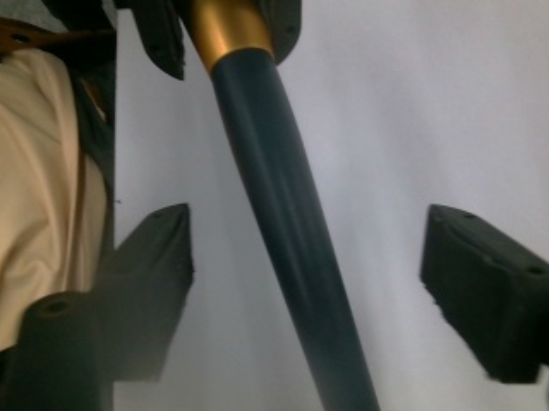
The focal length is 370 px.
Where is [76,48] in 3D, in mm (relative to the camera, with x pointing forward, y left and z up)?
(345, 185, 147)

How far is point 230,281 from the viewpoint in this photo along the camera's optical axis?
17.9 centimetres

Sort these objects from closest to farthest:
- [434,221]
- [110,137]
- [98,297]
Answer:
[98,297] < [434,221] < [110,137]

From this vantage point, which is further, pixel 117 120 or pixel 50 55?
pixel 50 55

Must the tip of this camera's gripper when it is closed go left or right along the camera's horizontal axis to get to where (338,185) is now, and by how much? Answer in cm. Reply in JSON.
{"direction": "right", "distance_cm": 2.2}

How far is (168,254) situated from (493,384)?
15.3 centimetres

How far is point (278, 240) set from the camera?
0.289ft

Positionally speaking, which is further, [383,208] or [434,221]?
[383,208]

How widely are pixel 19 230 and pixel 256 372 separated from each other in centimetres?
17.9

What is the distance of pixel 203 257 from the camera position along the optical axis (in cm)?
18.2

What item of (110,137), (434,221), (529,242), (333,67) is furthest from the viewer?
(110,137)

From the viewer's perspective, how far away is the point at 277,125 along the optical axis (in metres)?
0.088

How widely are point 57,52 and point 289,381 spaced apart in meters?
0.337

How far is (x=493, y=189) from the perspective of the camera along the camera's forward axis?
16.8 centimetres

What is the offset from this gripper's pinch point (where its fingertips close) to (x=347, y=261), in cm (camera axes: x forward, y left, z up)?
(6.1, -2.5, -2.0)

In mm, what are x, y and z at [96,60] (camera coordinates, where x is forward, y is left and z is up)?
(353, 170, 139)

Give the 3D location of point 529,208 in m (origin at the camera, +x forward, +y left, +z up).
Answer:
(0.165, -0.113, -0.001)

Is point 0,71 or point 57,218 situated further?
point 0,71

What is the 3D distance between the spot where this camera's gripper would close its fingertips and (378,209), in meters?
0.074

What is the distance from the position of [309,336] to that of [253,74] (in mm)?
61

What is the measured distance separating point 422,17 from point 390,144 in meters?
0.068

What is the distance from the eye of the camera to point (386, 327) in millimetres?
166

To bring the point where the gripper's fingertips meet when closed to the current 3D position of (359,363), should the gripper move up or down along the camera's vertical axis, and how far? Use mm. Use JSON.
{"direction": "down", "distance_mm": 26}

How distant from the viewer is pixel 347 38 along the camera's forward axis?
0.619ft

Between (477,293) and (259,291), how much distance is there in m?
0.114

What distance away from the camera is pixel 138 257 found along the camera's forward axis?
0.074 meters

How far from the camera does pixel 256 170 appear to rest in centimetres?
8.8
